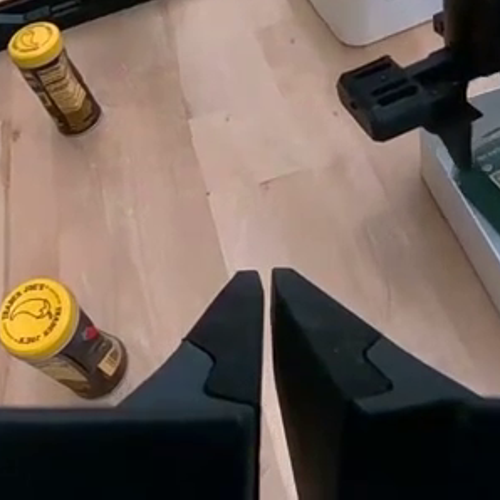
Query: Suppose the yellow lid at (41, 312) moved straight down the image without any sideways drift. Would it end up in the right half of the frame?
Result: no
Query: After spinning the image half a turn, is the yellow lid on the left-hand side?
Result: no
